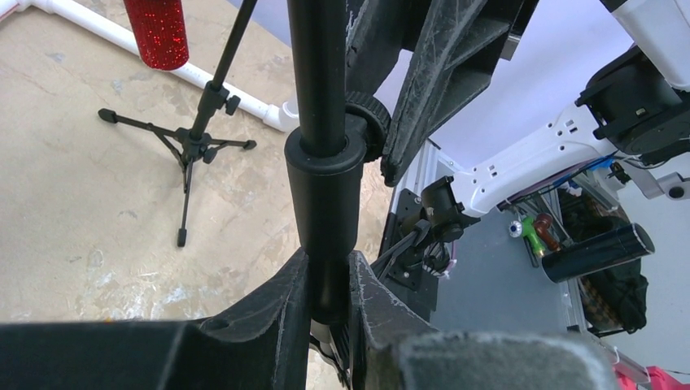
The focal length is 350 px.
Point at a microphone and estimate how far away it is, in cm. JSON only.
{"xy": [156, 18], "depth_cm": 25.8}
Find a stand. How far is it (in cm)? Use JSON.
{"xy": [202, 146], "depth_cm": 42.6}
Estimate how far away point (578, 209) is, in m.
1.668
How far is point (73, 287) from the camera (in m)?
0.340
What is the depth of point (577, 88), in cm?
66.5
